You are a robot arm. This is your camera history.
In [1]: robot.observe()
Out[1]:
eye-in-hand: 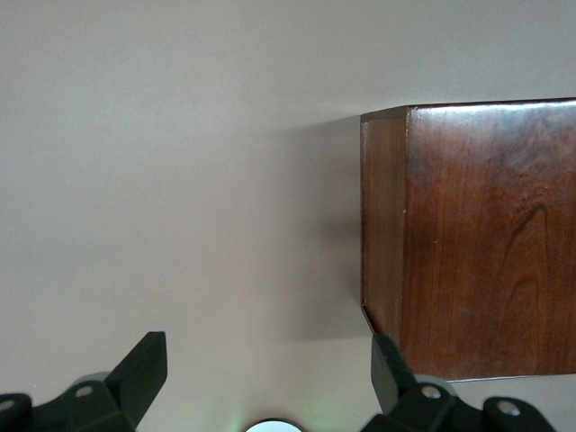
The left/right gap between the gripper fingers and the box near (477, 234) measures 22.5 cm right.
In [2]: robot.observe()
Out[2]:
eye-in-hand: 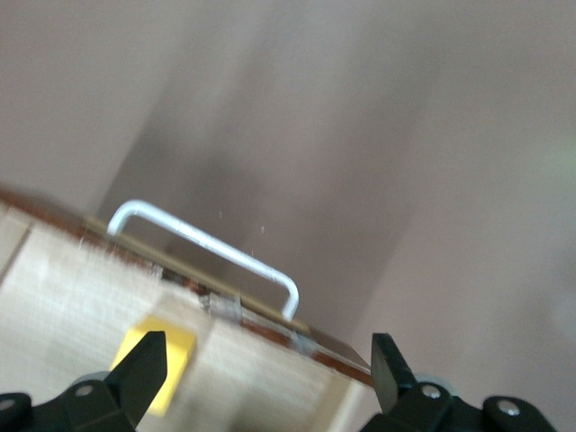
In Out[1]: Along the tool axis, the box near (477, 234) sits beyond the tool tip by 23.9 cm.
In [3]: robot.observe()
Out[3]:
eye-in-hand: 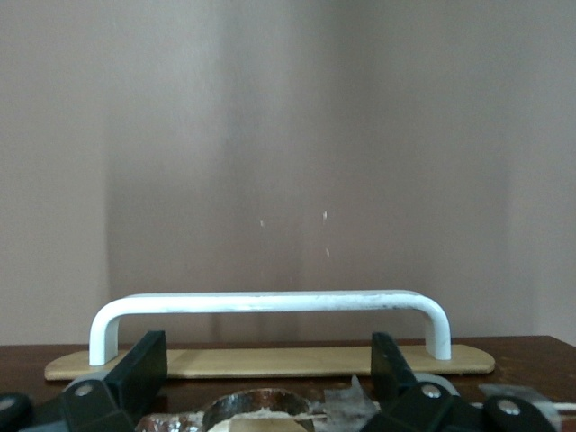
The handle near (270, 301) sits 2.3 cm from the gripper's fingertips.
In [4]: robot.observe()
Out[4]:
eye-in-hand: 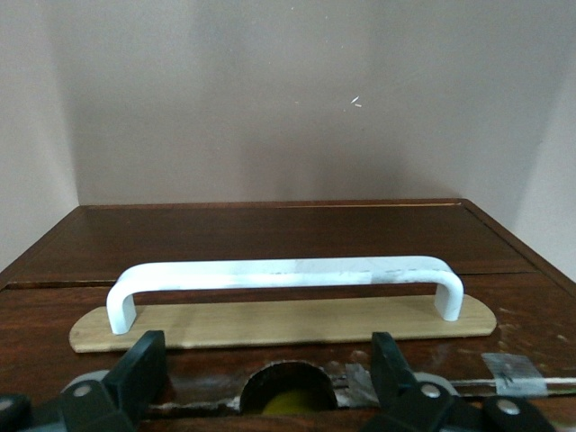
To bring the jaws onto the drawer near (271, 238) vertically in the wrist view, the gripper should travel 4.1 cm up.
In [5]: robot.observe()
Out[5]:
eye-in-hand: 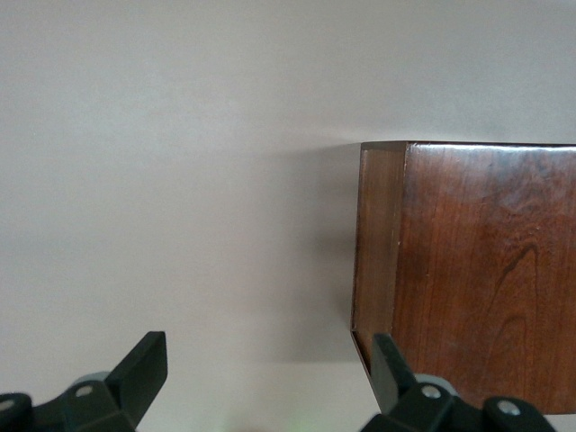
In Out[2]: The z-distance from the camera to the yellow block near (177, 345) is 28.9 cm.
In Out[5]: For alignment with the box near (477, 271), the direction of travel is right.
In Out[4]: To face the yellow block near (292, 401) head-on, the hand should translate 1.1 cm right and 0.9 cm down.
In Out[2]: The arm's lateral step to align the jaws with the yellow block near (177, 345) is 8.4 cm left.
